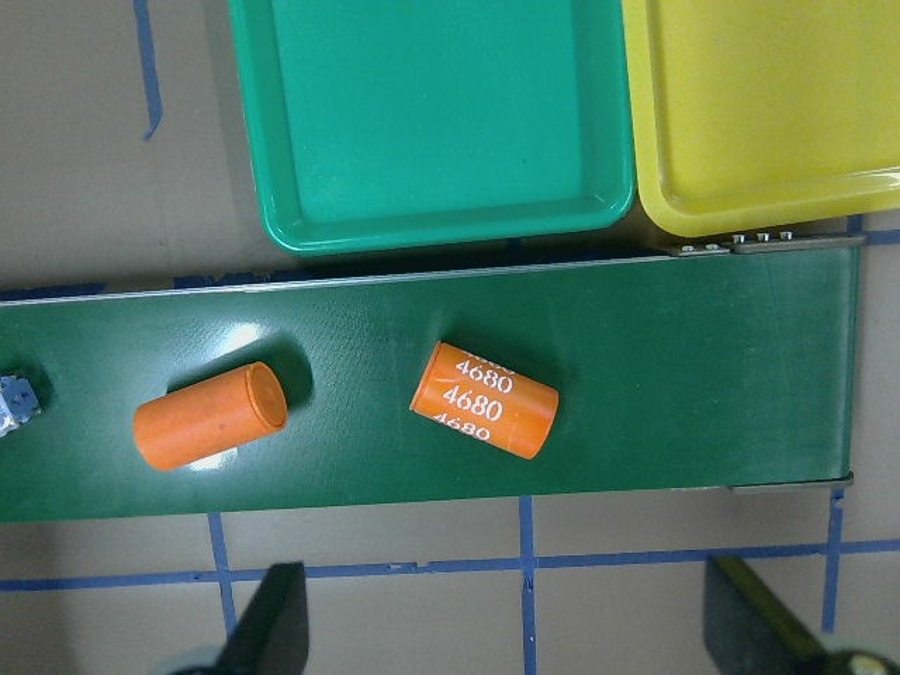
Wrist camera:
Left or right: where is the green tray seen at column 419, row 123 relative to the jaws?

Left.

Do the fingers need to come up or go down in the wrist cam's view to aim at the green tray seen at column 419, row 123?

Up.

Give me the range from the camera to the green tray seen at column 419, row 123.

44.6 cm.

